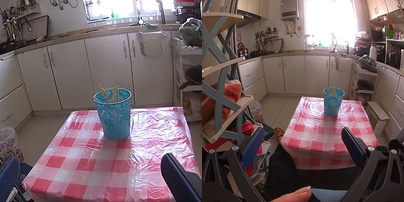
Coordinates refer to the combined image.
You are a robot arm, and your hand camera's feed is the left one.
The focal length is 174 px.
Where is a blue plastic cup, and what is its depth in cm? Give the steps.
Location: (113, 115)
Edge pixels: (99, 117), (130, 112)
Span in the image = √((130 - 99)² + (117 - 112)²) = 31 px
True span ≈ 10.7 cm
Depth = focal length × true span / span in the image = 174 × 10.7 / 31 = 60.1 cm
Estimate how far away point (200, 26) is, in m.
0.930
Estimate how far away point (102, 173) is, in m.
0.486
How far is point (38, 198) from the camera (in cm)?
44.7
